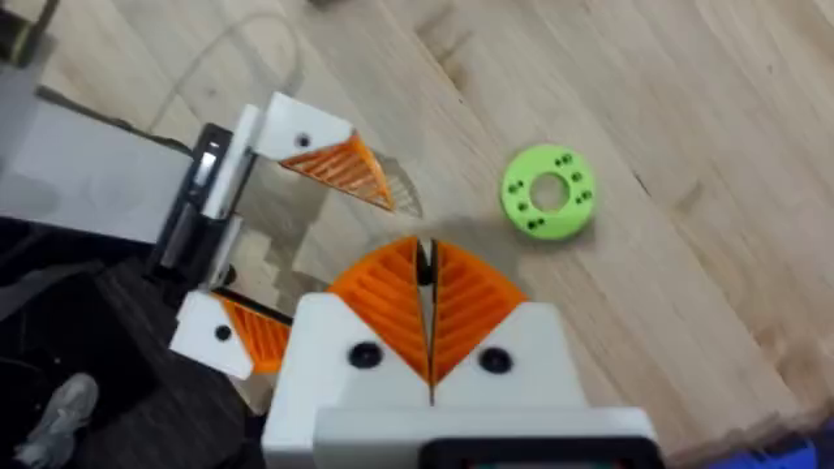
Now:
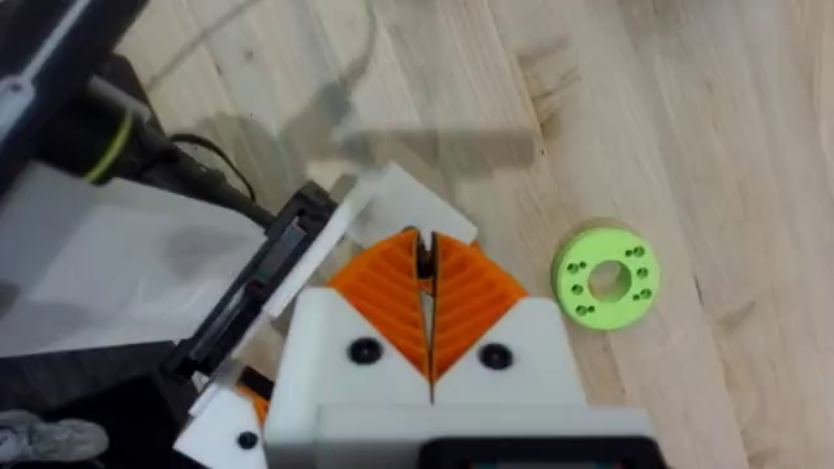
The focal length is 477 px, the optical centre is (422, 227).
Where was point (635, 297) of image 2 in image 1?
[578, 201]
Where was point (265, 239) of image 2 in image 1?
[190, 161]
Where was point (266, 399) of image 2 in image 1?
[229, 302]
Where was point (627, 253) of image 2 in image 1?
[557, 163]
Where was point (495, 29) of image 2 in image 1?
[392, 16]
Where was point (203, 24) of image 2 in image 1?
[174, 79]
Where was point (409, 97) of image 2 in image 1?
[339, 88]
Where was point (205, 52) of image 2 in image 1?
[180, 100]
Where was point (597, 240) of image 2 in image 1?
[526, 158]
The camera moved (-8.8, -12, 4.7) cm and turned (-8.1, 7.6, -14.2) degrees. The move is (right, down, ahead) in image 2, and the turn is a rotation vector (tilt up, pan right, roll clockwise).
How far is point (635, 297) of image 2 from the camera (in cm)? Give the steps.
Match in image 1: (578, 201)
Lens distortion: small
Corrected for the turn = (578, 201) rotated by (8.1, -7.6, 14.2) degrees = (522, 166)
Shift in y = 166 - 297 = -131 px
Pixels from centre = 166 - 227 = -61 px
Depth = (focal length * move down - pixels from centre * move ahead) / shift = (477 * (-12) - (-61) * 4.7) / (-131) = (-5724 - (-286.7)) / (-131) = -5437.3 / (-131) = 41.5 cm
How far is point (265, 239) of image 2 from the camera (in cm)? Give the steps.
Match in image 1: (190, 161)
Lens distortion: small
Corrected for the turn = (190, 161) rotated by (8.1, -7.6, 14.2) degrees = (131, 12)
Shift in y = 12 - 239 = -227 px
Pixels from centre = 12 - 227 = -215 px
Depth = (focal length * move down - pixels from centre * move ahead) / shift = (477 * (-12) - (-215) * 4.7) / (-227) = (-5724 - (-1010.5)) / (-227) = -4713.5 / (-227) = 20.8 cm
